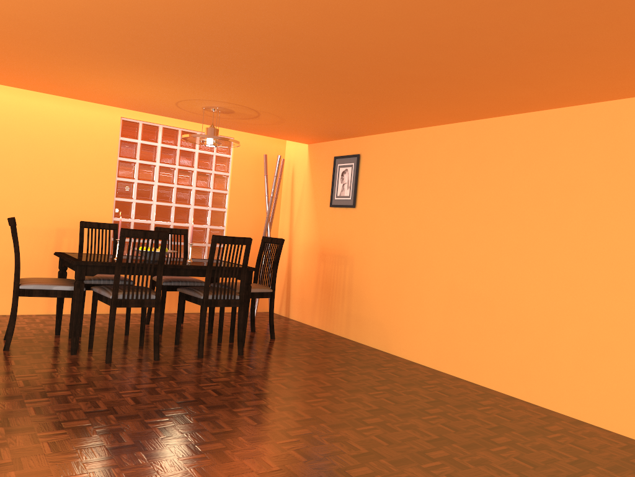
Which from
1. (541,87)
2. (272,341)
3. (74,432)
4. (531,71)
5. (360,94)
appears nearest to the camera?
(74,432)

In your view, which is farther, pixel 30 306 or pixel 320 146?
pixel 320 146

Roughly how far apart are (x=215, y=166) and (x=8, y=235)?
1862 millimetres

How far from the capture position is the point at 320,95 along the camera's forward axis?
3372mm

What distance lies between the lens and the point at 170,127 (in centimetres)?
504

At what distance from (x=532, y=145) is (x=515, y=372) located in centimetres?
137

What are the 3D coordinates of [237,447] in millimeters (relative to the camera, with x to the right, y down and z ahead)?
(-320, 831, 2191)

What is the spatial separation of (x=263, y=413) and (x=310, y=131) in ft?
8.82

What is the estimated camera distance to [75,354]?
11.0 feet

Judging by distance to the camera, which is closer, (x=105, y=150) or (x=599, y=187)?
(x=599, y=187)

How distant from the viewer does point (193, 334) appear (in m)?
4.27

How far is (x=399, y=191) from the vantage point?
4247 mm

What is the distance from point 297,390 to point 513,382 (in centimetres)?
131

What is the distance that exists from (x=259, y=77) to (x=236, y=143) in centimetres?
101

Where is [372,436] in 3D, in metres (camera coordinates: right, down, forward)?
(0.24, 0.88, 2.44)

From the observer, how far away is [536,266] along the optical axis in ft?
10.6

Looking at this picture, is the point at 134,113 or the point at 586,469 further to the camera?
the point at 134,113

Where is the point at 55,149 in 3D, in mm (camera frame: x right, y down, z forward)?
(-2141, -727, 4494)

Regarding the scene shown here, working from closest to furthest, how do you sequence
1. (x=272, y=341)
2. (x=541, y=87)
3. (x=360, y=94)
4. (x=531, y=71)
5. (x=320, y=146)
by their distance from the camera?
(x=531, y=71) → (x=541, y=87) → (x=360, y=94) → (x=272, y=341) → (x=320, y=146)

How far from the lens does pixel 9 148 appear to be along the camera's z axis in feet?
14.1

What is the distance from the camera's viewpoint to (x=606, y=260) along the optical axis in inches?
114

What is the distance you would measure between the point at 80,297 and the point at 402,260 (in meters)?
2.25

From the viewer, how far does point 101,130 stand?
4685 millimetres
